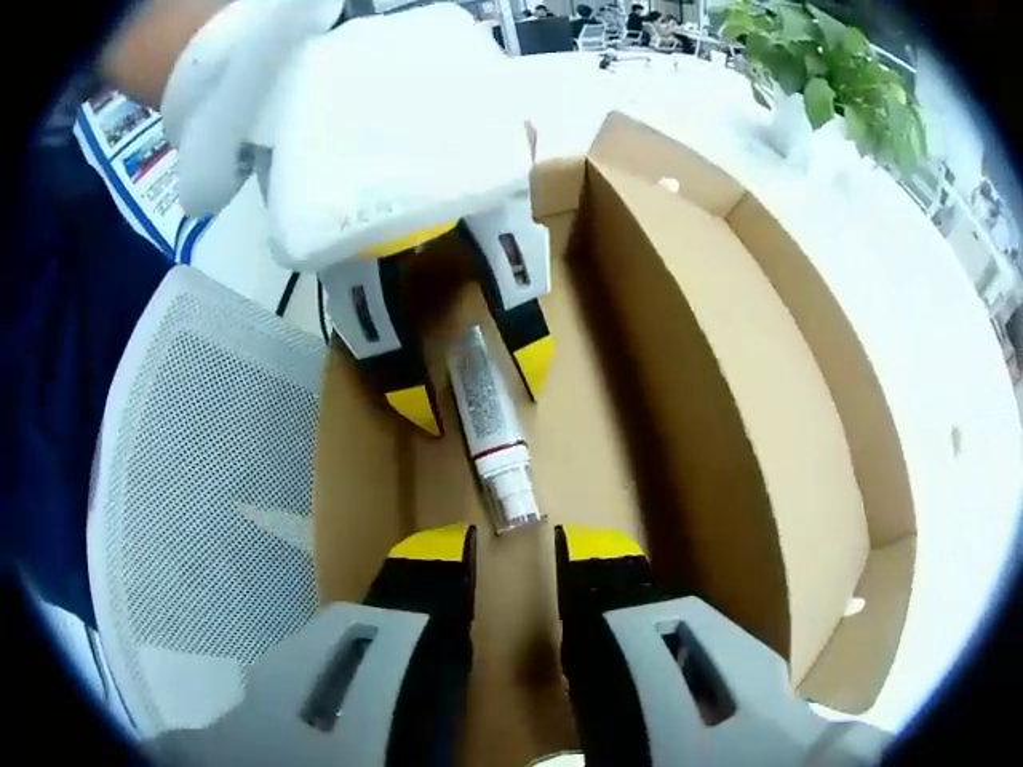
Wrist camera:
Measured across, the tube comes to 2.9 cm.
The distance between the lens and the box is 11.4 cm.
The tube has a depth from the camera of 16.3 cm.
